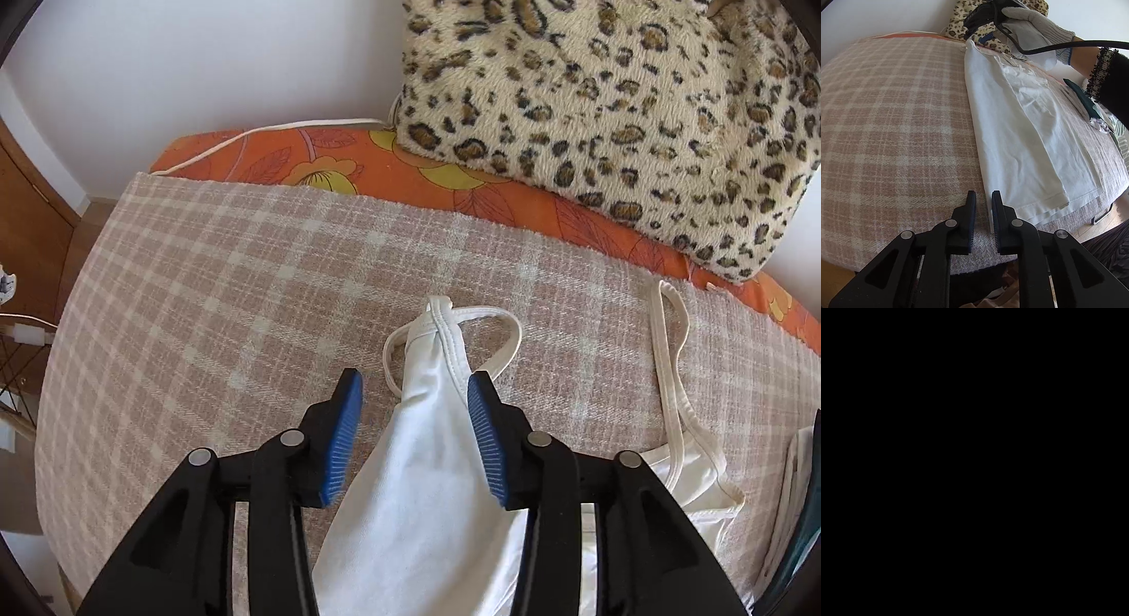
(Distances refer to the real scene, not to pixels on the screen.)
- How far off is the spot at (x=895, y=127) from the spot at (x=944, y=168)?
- 0.074 metres or so.
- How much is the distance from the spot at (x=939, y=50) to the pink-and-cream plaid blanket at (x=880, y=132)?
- Somewhere around 0.293 metres.
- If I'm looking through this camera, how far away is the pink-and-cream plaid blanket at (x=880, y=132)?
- I'd say 0.134 metres.
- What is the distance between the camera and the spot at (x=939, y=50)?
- Looks like 0.298 metres.
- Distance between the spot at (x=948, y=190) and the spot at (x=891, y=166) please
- The distance is about 0.060 metres.
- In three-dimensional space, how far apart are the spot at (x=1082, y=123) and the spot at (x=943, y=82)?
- The distance is about 0.435 metres.
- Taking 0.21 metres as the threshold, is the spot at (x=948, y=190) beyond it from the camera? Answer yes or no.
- No.
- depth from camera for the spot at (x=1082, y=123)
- Roughly 0.373 metres.
